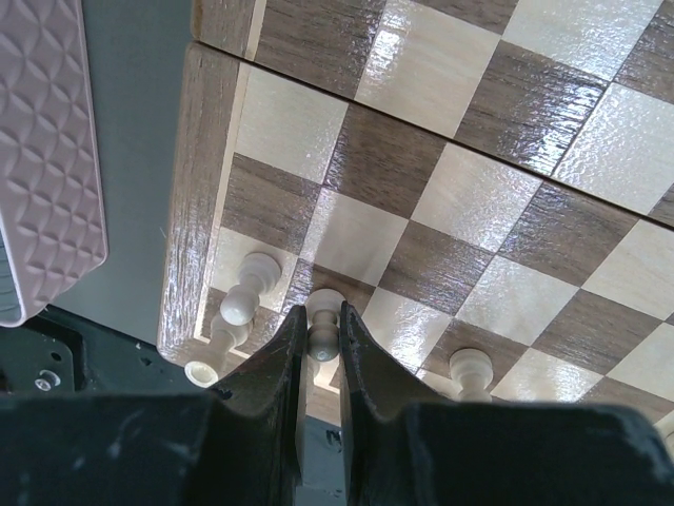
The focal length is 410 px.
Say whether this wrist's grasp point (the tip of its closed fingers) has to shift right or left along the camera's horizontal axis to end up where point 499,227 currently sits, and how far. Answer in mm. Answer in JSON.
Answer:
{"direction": "right", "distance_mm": 55}

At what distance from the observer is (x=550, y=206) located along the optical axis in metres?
0.124

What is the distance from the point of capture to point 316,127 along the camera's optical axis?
0.125 meters

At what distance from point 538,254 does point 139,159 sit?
0.158 metres

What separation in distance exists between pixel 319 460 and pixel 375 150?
203mm

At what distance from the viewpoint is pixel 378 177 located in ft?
0.425

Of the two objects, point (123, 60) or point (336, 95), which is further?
point (123, 60)

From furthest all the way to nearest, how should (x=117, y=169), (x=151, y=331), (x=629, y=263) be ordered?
(x=151, y=331) > (x=117, y=169) > (x=629, y=263)

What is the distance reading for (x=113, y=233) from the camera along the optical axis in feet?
0.640

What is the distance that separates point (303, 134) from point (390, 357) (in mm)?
72

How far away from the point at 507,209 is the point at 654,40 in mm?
53

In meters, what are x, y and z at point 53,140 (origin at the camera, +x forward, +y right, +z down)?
(0.148, -0.103, -0.042)

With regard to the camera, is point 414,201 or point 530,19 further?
point 414,201

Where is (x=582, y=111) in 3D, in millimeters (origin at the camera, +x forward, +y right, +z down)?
(109, 66, -39)

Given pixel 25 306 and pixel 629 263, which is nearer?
pixel 629 263

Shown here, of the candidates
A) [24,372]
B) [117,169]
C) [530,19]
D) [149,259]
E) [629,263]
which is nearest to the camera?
[530,19]

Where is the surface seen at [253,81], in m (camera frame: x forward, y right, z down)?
(0.122, -0.025, -0.052)

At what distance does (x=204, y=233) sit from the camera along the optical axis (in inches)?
6.05

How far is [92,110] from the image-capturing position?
16.2 cm

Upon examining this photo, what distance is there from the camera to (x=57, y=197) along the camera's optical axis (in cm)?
15.7

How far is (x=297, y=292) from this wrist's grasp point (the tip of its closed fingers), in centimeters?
1.7

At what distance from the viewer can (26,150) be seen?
138 millimetres

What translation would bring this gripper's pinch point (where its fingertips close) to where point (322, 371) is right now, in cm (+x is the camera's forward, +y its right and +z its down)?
(3.1, -0.2, 3.0)

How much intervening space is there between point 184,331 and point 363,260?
92mm

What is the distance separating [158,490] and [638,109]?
13.2cm

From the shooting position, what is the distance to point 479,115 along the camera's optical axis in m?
0.115

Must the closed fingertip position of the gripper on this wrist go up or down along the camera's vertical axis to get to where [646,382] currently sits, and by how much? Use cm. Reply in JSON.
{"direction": "down", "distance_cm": 2.6}
